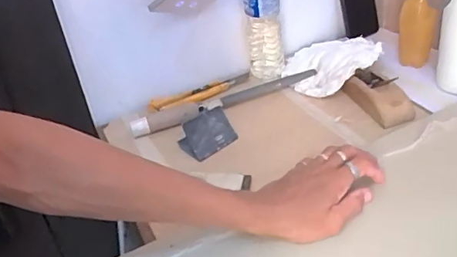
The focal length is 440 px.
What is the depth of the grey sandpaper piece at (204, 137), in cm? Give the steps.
Opposite edges: (180, 149), (228, 119)
True span ≈ 8.1 cm
Apparent span = √((228 - 180)² + (149 - 119)²) = 57 px
Depth = focal length × true span / apparent span = 440 × 8.1 / 57 = 62.5 cm
